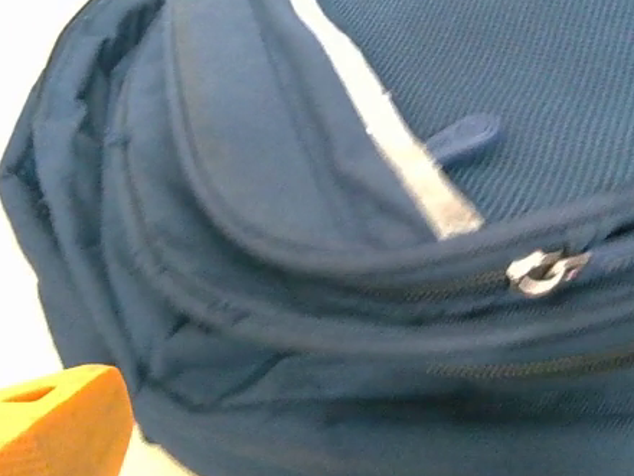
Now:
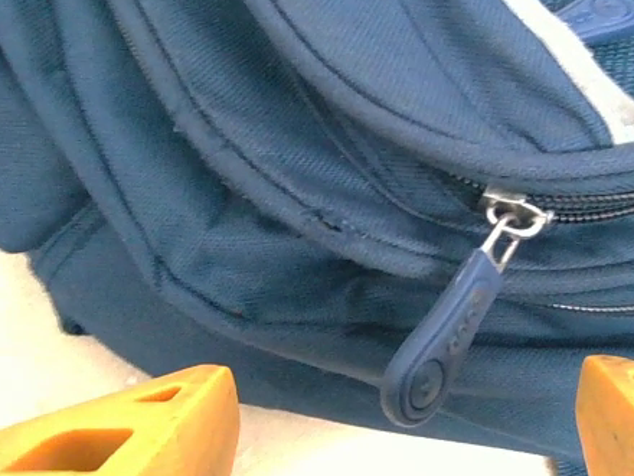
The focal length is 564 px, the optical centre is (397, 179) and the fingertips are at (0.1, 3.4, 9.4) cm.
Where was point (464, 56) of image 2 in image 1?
[344, 189]
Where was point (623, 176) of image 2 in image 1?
[443, 265]
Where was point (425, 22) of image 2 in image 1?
[322, 169]
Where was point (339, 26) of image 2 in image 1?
[250, 183]
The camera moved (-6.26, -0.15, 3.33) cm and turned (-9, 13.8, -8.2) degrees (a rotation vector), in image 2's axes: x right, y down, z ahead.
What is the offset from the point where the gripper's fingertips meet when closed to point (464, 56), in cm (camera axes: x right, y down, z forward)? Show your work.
Match in image 1: (344, 189)
Lens distortion: small
With the camera's turn undone = (344, 189) rotated by (9, -13.8, 8.2) degrees = (205, 79)
Parallax in x = 205 − 464 = -259 px
Pixels from centre = 205 − 397 = -192 px
Depth = (focal length × move right − pixels from centre × move ahead) / parallax = (564 × (-6.26) − (-192) × 3.33) / (-259) = (-3530.64 − (-639.36)) / (-259) = -2891.28 / (-259) = 11.2 cm
Right of the camera = (x − centre x) × depth / focal length = (464 − 397) × 11.2 / 564 = 1.3 cm
Down from the camera = (y − centre y) × depth / focal length = (56 − 179) × 11.2 / 564 = -2.4 cm
From the fingertips = (right, down, depth) − fingertips = (1.3, -2.4, 11.2) − (0.1, 3.4, 9.4) = (1.2, -5.8, 1.8) cm
Would the fingertips close on that exact spot? no
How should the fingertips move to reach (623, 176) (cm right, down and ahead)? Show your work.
Match in image 1: (443, 265)
Lens distortion: small
With the camera's turn undone = (443, 265) rotated by (9, -13.8, 8.2) degrees = (300, 172)
Parallax in x = 300 − 623 = -323 px
Pixels from centre = 300 − 397 = -97 px
Depth = (focal length × move right − pixels from centre × move ahead) / parallax = (564 × (-6.26) − (-97) × 3.33) / (-323) = (-3530.64 − (-323.01)) / (-323) = -3207.63 / (-323) = 9.9 cm
Right of the camera = (x − centre x) × depth / focal length = (623 − 397) × 9.9 / 564 = 4.0 cm
Down from the camera = (y − centre y) × depth / focal length = (176 − 179) × 9.9 / 564 = -0.1 cm
From the fingertips = (right, down, depth) − fingertips = (4.0, -0.1, 9.9) − (0.1, 3.4, 9.4) = (3.9, -3.5, 0.5) cm
Would the fingertips close on that exact spot? no
